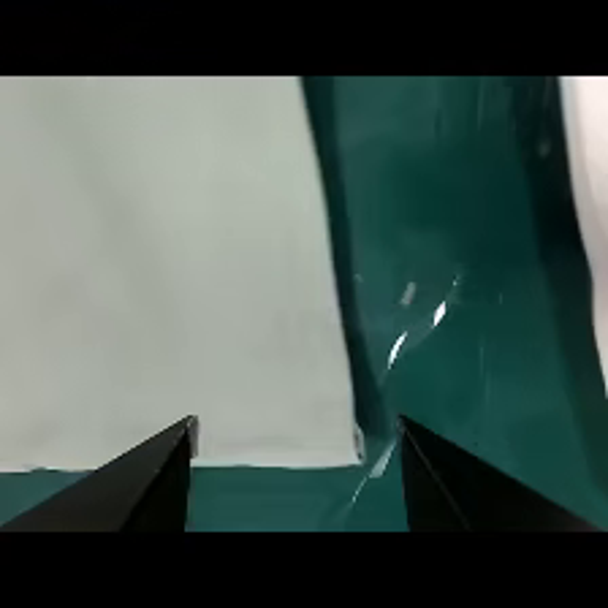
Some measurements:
I'd like the distance from the camera to the surface at (196, 389).
[1] 0.506 m [2] 0.138 m [3] 0.265 m
Answer: [3] 0.265 m
Camera-to-surface at (413, 386) range?
[1] 0.414 m [2] 0.239 m [3] 0.080 m [4] 0.138 m
Answer: [2] 0.239 m
The surface at (196, 237) — depth?
[1] 0.233 m [2] 0.331 m
Answer: [1] 0.233 m
If I'm looking through this camera, how far away is the surface at (147, 183)?
[1] 0.124 m [2] 0.229 m
Answer: [2] 0.229 m
Depth estimate for the surface at (177, 492), please.
[1] 0.080 m [2] 0.150 m
Answer: [2] 0.150 m
What distance separates the surface at (161, 481) from the camera?
[1] 0.135 m [2] 0.035 m [3] 0.086 m [4] 0.055 m
Answer: [1] 0.135 m
